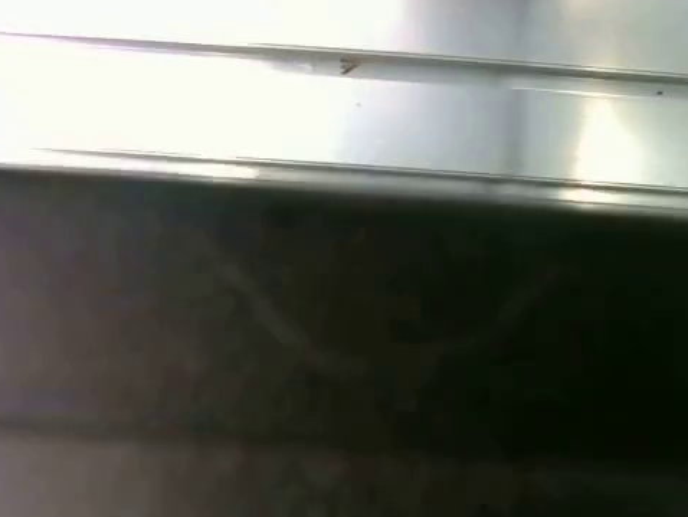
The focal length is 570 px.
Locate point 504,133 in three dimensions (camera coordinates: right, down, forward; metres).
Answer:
(0.058, -0.045, 0.203)

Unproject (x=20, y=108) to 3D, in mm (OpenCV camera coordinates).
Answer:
(-116, -54, 210)

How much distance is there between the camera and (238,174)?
0.678ft

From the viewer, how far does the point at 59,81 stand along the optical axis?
0.21 meters

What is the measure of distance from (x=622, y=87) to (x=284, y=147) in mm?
125

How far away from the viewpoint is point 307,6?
8.11 inches

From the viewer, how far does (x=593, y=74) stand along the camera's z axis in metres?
0.20

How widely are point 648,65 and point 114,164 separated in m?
0.20

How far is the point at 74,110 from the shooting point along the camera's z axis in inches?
8.23

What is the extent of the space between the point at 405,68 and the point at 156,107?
0.298 ft

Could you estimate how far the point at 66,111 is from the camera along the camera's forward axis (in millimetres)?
209

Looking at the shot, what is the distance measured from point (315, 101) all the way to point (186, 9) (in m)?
0.06

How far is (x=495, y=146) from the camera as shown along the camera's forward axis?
203 mm

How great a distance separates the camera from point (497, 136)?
203mm

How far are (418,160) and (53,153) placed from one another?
131 mm

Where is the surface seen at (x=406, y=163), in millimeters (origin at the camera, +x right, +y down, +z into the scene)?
(23, -34, 205)

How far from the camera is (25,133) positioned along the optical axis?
0.689ft

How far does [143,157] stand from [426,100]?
104 millimetres
